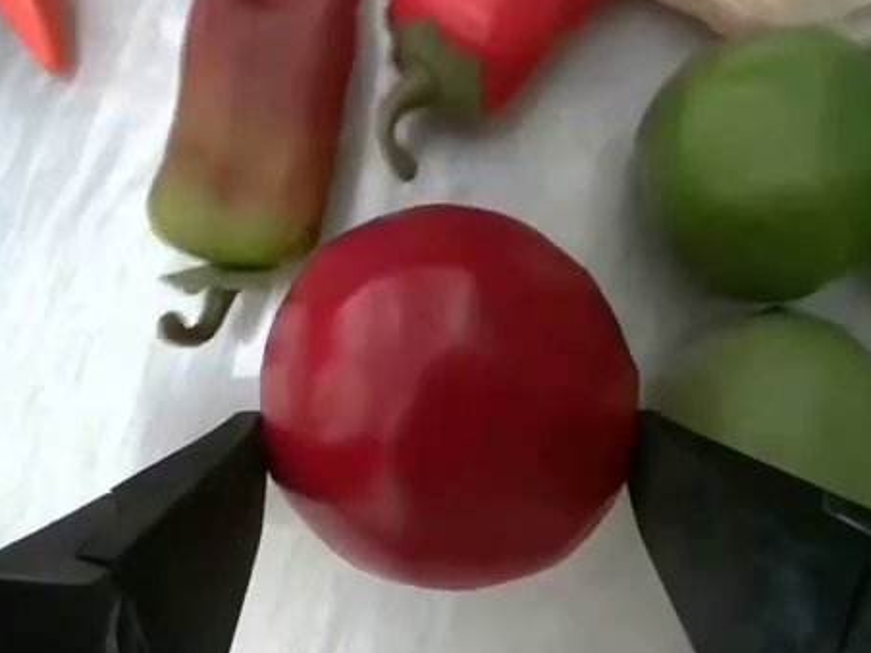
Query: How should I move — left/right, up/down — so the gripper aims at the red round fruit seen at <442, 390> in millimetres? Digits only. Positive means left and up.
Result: (3, 19)
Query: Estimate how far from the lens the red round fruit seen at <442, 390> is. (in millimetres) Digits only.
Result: 86
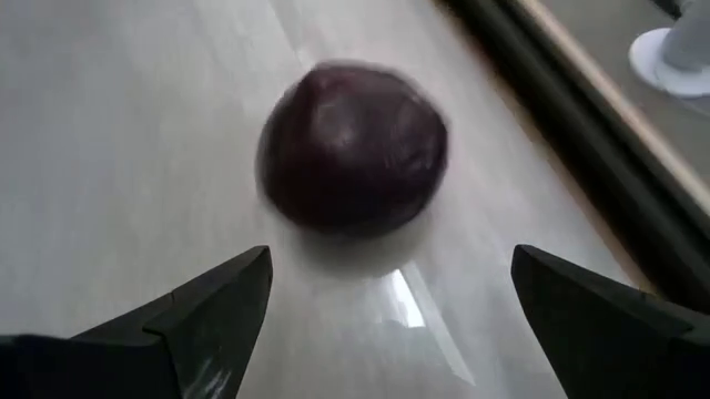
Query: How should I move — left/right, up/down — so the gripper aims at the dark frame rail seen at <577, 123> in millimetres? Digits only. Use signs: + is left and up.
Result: (-98, 31)
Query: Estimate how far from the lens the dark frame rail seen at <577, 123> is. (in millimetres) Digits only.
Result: 178
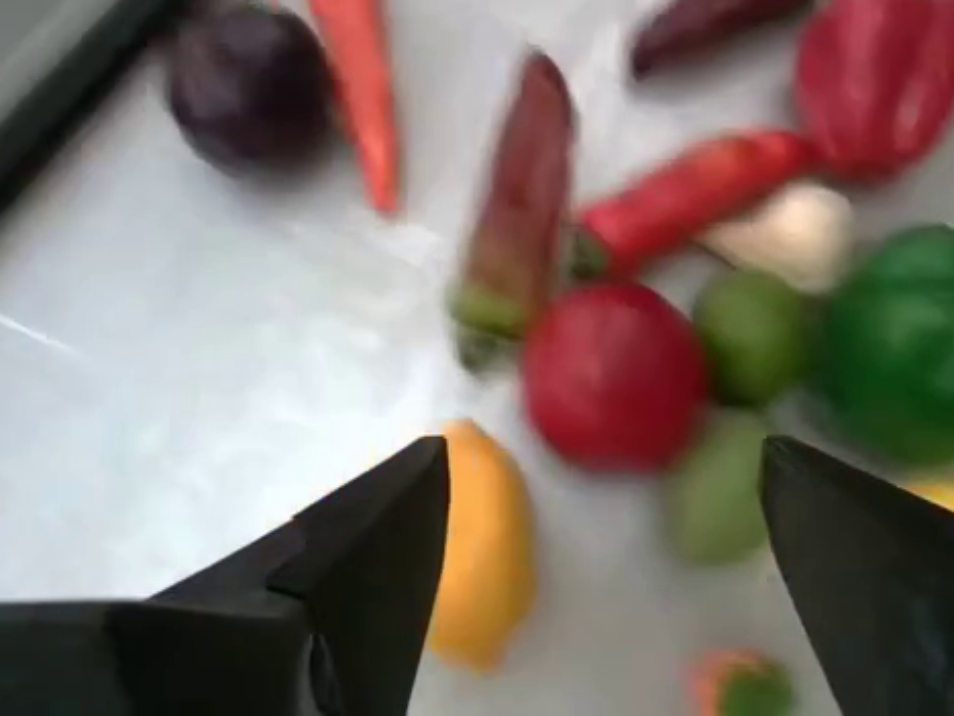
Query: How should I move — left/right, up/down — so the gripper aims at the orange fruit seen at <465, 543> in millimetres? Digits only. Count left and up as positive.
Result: (35, -70)
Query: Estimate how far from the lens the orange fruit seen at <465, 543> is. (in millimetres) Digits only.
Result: 206
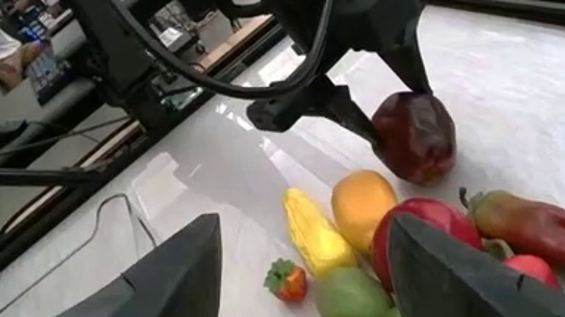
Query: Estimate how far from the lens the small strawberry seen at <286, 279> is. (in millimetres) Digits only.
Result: 386
